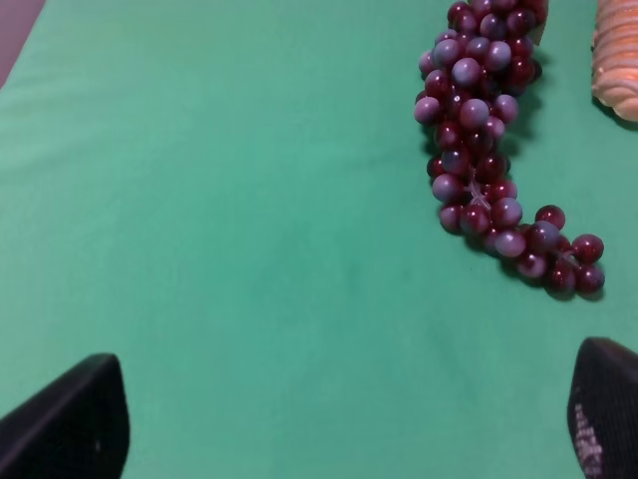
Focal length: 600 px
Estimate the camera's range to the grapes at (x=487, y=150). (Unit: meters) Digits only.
0.402

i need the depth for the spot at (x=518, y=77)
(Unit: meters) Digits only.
0.412

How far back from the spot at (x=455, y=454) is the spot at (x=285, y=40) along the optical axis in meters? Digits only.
0.155

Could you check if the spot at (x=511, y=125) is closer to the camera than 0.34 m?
Nope.

